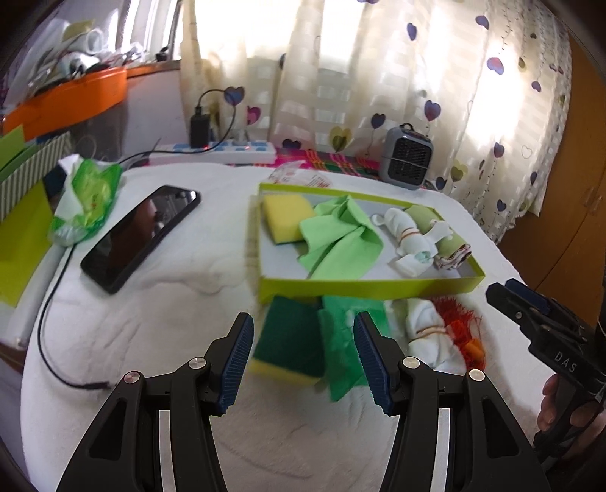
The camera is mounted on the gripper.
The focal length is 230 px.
The surface at (138, 177) is at a depth of 29.1cm.
Measured from the camera, the closer of the surface at (390, 137) and the surface at (191, 222) is the surface at (191, 222).
Taking depth into account, the surface at (239, 200) and the surface at (254, 240) are 8.0cm apart.
Measured from the camera, the surface at (239, 200) is 29.4cm away.
The distance from the camera to the surface at (254, 240) is 24.7cm.
